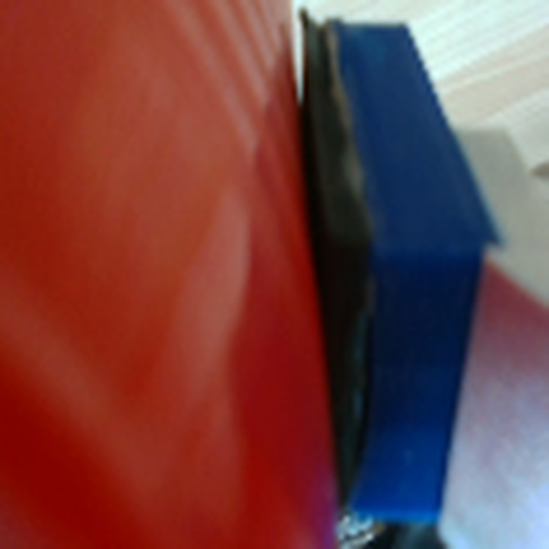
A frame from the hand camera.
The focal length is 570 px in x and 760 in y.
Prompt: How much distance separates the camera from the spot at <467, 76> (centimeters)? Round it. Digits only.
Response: 36

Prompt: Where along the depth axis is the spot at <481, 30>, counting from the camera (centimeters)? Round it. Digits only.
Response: 34

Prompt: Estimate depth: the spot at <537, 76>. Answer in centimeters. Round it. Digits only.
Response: 36

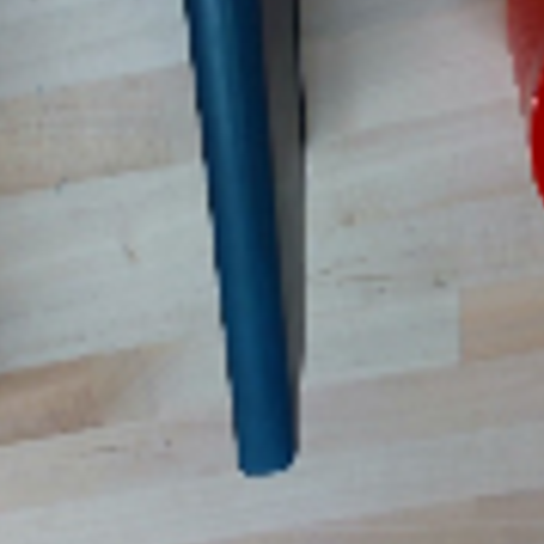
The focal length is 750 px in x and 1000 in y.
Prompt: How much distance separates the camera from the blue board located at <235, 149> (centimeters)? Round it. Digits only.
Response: 17

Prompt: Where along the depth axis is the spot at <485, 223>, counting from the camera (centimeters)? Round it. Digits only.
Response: 36

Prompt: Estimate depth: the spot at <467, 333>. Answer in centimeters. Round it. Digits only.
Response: 38

